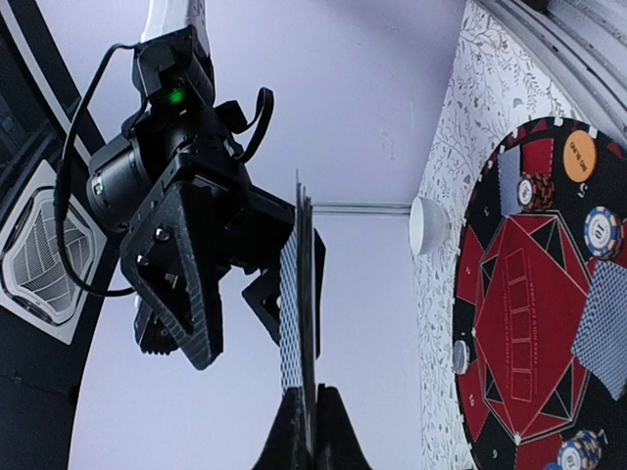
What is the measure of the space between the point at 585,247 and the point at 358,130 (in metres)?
0.649

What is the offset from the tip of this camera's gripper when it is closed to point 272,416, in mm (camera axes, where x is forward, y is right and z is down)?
(635, -94, 403)

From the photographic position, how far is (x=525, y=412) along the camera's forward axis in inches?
11.50

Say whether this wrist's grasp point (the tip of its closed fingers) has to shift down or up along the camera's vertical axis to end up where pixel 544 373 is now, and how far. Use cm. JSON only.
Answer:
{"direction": "down", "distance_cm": 10.0}

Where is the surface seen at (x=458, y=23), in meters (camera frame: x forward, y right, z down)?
(0.539, 0.298, -0.419)

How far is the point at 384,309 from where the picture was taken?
2.874 ft

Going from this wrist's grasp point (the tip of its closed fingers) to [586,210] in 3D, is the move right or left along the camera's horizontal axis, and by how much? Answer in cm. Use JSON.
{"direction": "right", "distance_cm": 24.8}

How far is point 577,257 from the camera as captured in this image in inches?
9.58

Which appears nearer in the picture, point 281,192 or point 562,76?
point 562,76

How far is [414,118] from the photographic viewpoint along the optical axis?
0.765 m

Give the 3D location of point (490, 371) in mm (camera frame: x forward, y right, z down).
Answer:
(401, 256, 201)

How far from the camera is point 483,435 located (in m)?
0.380

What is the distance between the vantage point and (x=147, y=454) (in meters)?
0.661

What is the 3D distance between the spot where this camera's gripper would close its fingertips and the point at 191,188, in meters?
0.102

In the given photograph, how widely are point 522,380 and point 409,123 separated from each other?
2.106 feet

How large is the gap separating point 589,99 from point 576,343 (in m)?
0.218

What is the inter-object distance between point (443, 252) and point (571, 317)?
0.421 metres

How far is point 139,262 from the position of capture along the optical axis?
0.509 feet

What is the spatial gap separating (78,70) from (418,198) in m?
0.878

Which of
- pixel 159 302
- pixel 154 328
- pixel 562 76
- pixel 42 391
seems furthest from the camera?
pixel 42 391

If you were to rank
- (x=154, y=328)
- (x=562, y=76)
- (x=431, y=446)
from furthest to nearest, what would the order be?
(x=431, y=446) → (x=562, y=76) → (x=154, y=328)

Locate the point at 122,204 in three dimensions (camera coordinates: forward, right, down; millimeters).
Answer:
(224, -142, -20)

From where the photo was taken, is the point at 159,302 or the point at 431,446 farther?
the point at 431,446

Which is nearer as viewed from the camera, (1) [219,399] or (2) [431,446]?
(2) [431,446]

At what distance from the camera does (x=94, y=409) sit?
0.720 meters

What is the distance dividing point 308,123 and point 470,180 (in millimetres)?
436

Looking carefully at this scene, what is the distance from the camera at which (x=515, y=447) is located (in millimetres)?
291
